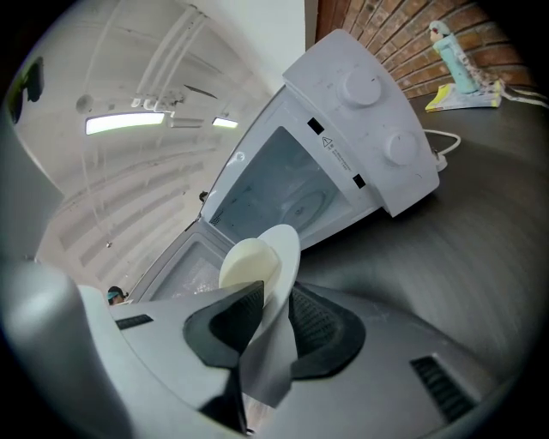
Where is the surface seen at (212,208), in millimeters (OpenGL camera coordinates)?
(-148, 22, -281)

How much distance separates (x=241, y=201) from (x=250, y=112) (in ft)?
15.178

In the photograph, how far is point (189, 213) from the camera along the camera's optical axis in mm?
4562

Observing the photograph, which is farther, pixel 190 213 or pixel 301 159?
pixel 190 213

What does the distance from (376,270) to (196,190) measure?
5.624m

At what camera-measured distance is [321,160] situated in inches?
6.83

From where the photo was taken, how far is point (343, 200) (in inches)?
9.43

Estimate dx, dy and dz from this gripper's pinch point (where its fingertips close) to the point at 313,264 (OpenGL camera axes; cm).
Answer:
(8.3, -4.3, -14.6)

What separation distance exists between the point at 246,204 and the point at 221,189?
21.2cm

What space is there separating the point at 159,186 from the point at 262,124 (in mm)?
4699

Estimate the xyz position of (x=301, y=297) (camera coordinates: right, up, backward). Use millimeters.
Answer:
(18, -58, -84)

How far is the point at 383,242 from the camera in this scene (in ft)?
0.531

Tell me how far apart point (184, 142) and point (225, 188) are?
13.596 ft

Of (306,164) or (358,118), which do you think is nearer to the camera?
(358,118)

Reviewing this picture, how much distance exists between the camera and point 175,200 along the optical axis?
424.8 cm

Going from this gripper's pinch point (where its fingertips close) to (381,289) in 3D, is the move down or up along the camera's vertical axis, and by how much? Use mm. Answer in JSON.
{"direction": "down", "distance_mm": 36}

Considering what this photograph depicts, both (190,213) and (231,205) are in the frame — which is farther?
(190,213)

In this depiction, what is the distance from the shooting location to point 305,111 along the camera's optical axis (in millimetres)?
139

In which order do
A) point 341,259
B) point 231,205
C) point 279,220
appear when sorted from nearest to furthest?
point 341,259 → point 231,205 → point 279,220

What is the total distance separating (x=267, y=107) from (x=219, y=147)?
5.269 meters

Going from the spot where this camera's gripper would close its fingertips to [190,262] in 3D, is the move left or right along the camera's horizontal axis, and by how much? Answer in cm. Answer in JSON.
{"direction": "left", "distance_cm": 18.8}

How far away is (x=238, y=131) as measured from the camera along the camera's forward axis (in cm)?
388.8

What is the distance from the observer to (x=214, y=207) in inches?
10.94

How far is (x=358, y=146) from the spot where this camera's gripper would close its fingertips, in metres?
0.173

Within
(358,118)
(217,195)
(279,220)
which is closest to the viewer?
(358,118)

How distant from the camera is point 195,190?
15.003 feet

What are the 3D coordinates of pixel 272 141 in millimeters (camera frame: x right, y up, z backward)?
(-6, 120, -184)
